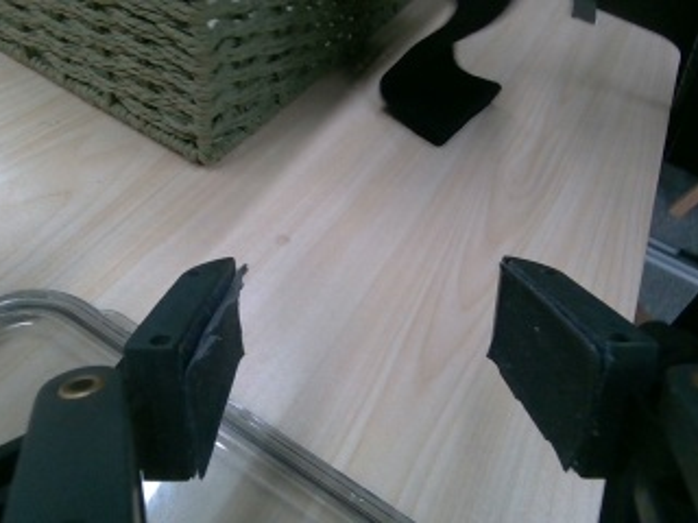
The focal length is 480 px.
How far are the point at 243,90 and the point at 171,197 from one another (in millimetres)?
58

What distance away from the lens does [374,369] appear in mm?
178

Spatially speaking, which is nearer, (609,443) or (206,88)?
(609,443)

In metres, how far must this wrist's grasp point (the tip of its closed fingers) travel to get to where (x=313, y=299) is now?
0.079

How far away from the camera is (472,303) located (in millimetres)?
206

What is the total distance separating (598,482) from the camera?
0.561 ft

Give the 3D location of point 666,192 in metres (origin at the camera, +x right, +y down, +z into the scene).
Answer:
(0.903, -0.196, 1.392)

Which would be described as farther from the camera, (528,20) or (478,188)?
(528,20)

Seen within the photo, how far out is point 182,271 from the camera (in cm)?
18.5

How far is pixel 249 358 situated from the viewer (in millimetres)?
170

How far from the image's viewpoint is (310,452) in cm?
15.3

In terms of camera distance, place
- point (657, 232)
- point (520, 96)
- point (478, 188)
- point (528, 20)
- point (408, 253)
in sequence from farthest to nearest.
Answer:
1. point (657, 232)
2. point (528, 20)
3. point (520, 96)
4. point (478, 188)
5. point (408, 253)

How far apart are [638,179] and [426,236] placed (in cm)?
15.2

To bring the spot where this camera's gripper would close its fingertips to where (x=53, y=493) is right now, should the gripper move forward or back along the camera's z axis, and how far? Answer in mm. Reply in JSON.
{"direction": "back", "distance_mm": 65}

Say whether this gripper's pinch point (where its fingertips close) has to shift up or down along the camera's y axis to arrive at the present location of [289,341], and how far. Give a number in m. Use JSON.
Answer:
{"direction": "down", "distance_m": 0.022}

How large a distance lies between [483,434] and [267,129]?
174 mm

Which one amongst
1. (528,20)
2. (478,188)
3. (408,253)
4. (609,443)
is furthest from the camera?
(528,20)

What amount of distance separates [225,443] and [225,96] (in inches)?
5.52

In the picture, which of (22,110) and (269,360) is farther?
(22,110)

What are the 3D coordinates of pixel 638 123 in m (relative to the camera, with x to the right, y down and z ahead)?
(0.193, -0.093, 0.326)

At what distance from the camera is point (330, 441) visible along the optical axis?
0.522 feet

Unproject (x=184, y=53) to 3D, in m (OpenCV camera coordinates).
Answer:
(-0.063, -0.080, 0.178)

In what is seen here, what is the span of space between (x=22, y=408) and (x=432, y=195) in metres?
0.192

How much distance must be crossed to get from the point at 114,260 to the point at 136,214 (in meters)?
0.025

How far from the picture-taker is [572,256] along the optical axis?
0.777 feet

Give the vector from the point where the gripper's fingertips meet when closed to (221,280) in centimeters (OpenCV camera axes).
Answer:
(-2.9, -0.4, -2.2)

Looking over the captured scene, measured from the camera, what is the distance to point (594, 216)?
258 mm
